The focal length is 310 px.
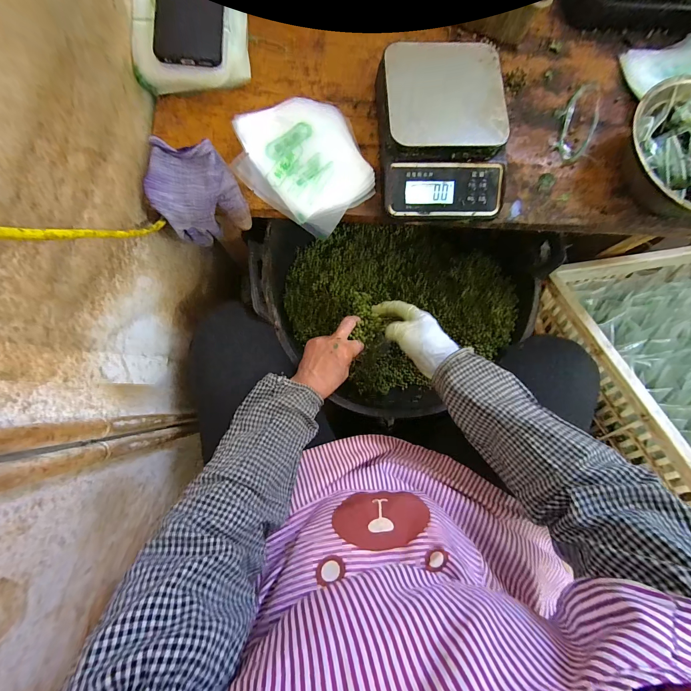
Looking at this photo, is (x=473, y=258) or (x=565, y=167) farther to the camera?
(x=473, y=258)

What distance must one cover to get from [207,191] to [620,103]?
591mm

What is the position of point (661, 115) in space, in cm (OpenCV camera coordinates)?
(36.8, -26.8, 36.7)

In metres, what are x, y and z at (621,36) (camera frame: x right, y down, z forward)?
(0.413, -0.463, 0.471)

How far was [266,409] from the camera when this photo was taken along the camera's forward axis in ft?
1.230

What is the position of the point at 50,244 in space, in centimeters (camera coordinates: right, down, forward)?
(-26.0, -8.9, 27.7)

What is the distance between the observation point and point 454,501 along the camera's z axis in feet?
1.230

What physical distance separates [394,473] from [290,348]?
0.237 metres

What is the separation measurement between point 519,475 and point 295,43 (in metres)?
0.632

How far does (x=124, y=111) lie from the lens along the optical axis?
376 millimetres

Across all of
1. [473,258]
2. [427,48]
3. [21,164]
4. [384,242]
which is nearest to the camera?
[21,164]

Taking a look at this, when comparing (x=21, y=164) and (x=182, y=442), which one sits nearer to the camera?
(x=21, y=164)

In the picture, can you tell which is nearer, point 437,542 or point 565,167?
point 437,542

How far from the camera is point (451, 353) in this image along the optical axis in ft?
1.249

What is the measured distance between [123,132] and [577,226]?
1.920 ft

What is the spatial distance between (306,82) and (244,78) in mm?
82

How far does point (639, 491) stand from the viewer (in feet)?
0.860

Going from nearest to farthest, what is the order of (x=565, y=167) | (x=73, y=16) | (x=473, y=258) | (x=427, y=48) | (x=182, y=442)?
(x=73, y=16) → (x=427, y=48) → (x=565, y=167) → (x=182, y=442) → (x=473, y=258)

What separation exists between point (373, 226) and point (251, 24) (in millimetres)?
354

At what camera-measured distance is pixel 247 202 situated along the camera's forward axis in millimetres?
393

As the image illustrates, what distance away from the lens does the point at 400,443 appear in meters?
0.427

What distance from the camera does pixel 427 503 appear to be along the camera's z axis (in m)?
0.349

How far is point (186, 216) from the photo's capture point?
397 mm
